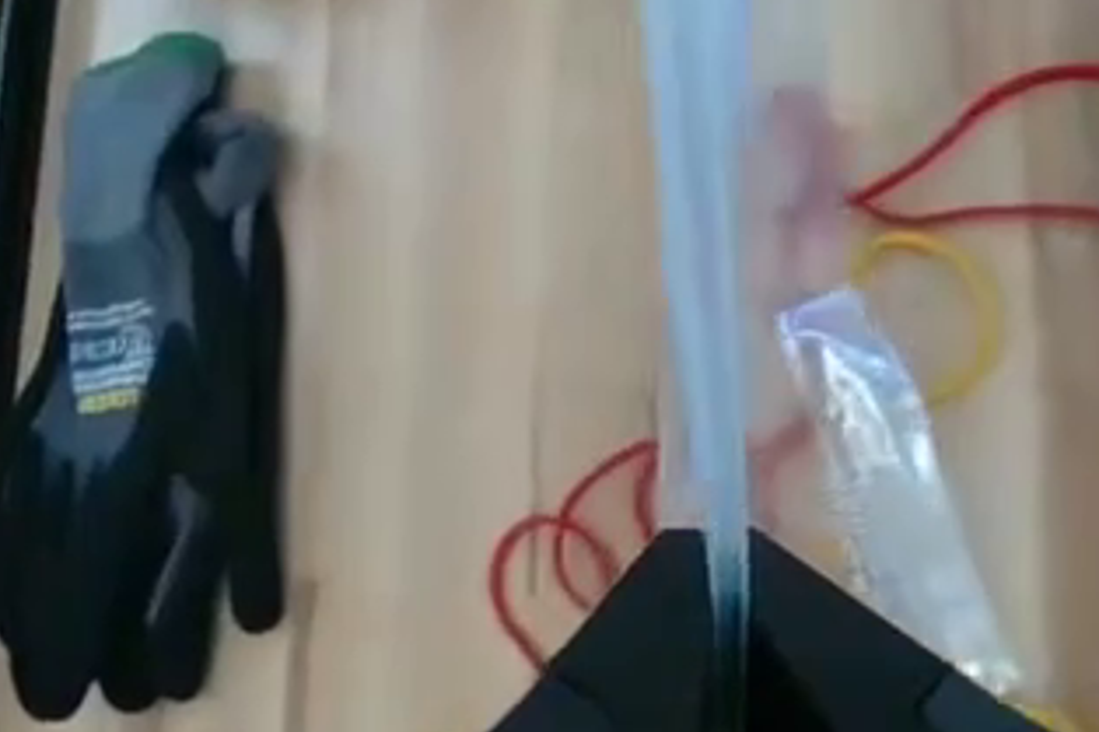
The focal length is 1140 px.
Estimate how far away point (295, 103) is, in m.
0.373
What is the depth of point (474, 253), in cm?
31.3
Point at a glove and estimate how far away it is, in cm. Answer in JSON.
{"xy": [134, 502], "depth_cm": 36.1}
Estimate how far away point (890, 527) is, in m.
0.229
